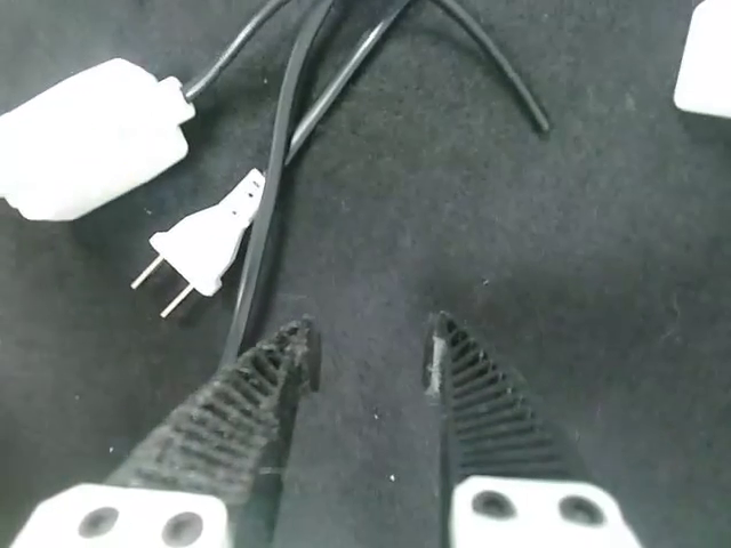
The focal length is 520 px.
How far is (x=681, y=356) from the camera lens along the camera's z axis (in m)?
0.16

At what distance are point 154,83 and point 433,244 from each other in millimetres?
91

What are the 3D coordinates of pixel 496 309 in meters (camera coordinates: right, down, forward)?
(0.042, 0.014, 0.159)

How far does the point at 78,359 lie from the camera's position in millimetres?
170

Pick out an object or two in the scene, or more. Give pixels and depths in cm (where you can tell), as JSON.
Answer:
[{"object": "black cord", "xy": [262, 225]}, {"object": "white block", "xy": [86, 137], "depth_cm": 13.9}, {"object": "white plug", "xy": [200, 244], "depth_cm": 15.3}]

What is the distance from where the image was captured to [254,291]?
0.16 m

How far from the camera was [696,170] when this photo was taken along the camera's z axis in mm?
150

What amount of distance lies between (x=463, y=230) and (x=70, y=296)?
0.13 m

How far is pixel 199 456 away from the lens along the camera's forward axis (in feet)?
0.28

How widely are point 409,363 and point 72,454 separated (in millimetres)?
117

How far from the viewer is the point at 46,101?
0.14 metres

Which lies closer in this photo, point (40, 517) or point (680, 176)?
point (40, 517)

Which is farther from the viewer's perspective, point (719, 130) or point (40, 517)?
point (719, 130)

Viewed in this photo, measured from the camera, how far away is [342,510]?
17.0 centimetres

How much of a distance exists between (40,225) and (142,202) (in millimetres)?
34

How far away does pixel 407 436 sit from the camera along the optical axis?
0.544ft

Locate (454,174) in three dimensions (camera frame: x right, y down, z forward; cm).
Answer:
(2.8, -2.7, 15.5)
